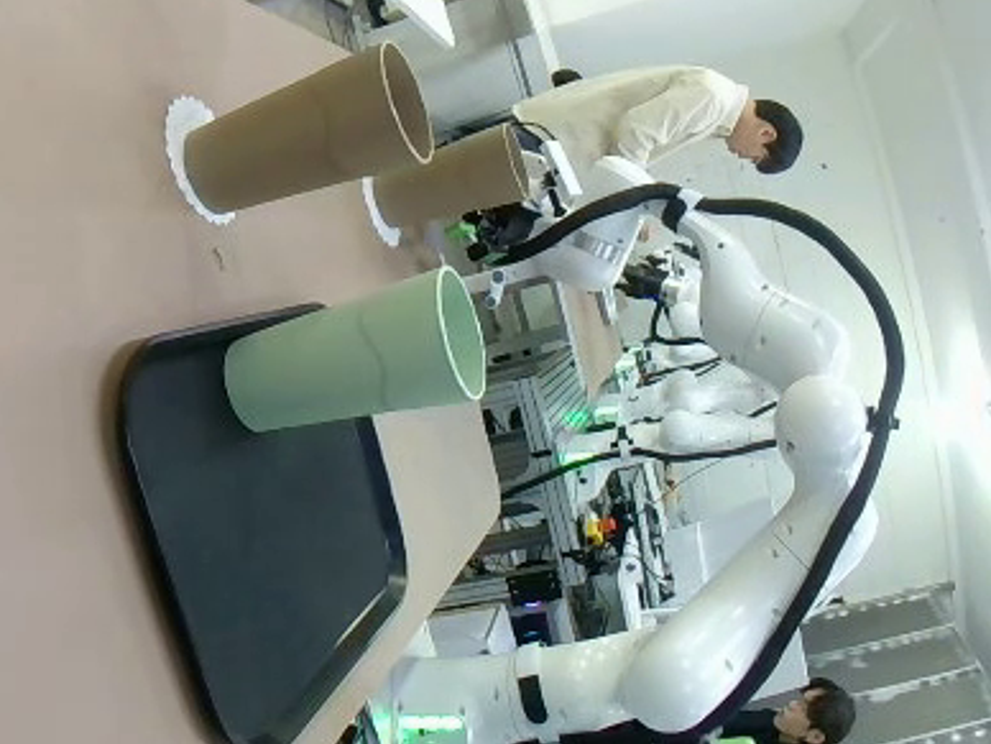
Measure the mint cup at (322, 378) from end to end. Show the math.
Physical span ~ 17.3 cm
Endpoints: (232, 409), (479, 326)
Apparent span = sqrt((479 - 232)**2 + (409 - 326)**2) = 261 px
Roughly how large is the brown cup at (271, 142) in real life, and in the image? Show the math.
Physical span ~ 16.7 cm
Endpoints: (188, 168), (420, 98)
Apparent span = sqrt((420 - 188)**2 + (168 - 98)**2) = 242 px
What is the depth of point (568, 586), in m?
2.597
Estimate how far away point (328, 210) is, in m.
0.847
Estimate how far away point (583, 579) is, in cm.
261.3
